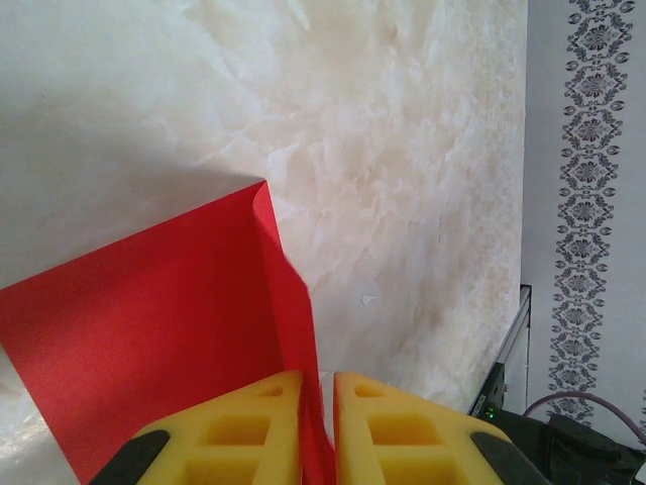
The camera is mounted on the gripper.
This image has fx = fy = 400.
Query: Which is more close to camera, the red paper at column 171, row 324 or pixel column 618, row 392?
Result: red paper at column 171, row 324
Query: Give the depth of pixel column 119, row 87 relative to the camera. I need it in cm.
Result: 11.0
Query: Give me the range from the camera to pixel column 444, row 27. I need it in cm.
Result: 28.7
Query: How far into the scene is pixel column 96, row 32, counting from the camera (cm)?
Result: 10.3
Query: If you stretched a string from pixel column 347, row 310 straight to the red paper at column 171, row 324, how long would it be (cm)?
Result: 11.1
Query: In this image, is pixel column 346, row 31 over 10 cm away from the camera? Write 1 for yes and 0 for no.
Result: 1
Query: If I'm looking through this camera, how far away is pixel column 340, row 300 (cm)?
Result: 20.9
